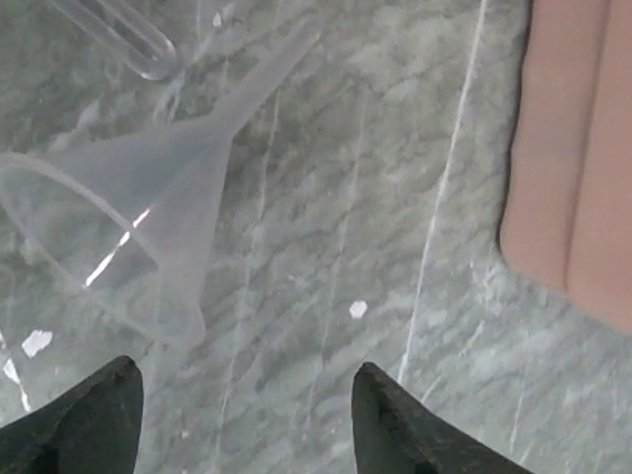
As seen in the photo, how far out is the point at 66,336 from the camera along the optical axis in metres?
0.187

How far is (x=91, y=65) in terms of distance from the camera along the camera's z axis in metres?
0.177

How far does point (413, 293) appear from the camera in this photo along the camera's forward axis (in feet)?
0.838

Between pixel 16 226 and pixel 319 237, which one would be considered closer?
pixel 16 226

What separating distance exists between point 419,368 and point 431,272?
4.0 centimetres

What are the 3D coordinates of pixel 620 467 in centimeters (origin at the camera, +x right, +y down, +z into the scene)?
(16.8, 12.8, 36.6)

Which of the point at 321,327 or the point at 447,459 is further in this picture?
the point at 321,327

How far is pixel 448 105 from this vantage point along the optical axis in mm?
245

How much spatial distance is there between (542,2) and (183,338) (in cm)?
17.0

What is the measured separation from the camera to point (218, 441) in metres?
0.223

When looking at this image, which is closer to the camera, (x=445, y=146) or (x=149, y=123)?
(x=149, y=123)

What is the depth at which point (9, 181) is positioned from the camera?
6.74 inches

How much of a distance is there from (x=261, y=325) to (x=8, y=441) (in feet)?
0.440

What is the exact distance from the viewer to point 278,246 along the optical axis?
0.219 meters

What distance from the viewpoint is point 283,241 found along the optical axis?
0.220 metres

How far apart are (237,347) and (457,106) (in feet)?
0.385

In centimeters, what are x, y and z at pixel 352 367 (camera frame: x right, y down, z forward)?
(1.3, 4.9, 24.8)
